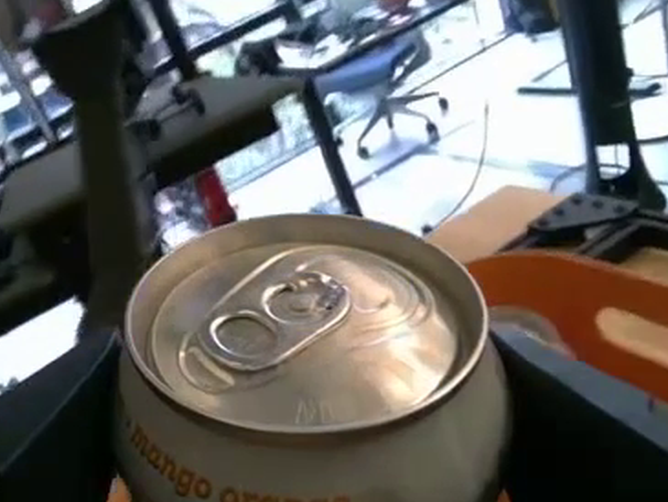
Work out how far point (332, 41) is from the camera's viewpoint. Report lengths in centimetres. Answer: 248.0 centimetres
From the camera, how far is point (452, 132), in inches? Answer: 126.8 inches
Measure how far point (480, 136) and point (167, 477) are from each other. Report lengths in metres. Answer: 3.112 metres
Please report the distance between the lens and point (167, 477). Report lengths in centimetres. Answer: 7.8 centimetres
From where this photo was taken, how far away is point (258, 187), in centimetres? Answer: 321.8 centimetres
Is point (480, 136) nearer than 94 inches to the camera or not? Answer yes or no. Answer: No
